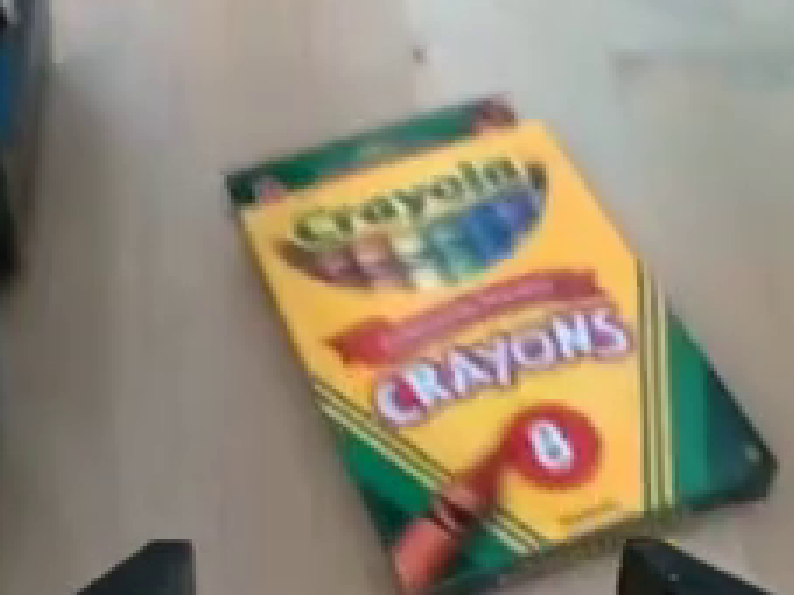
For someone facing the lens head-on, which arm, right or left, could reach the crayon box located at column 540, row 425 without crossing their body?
left
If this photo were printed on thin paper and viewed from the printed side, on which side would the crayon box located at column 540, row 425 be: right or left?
right
